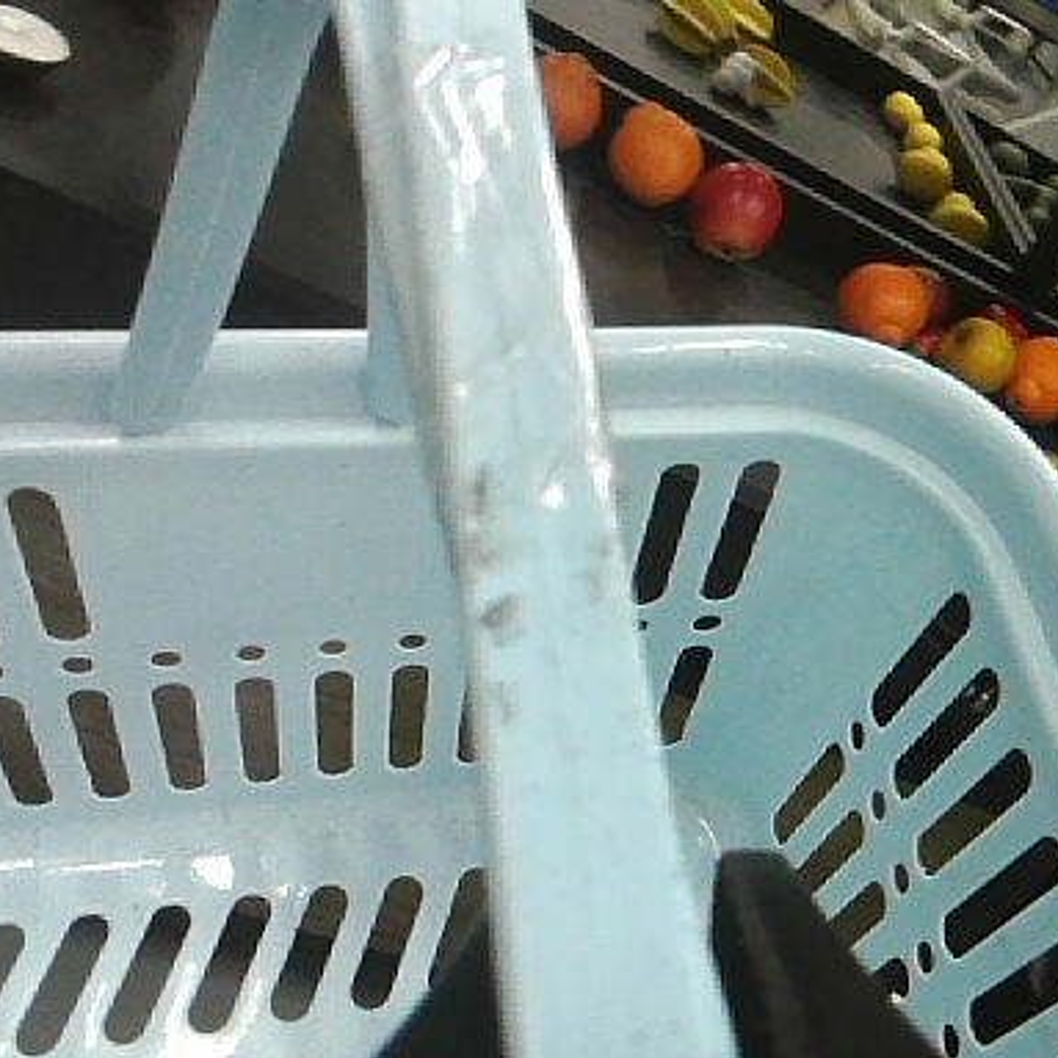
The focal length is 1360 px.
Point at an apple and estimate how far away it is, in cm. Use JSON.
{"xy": [736, 200], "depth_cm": 139.8}
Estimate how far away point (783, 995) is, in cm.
9.0
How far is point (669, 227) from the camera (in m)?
1.419
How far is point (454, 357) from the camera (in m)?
0.099
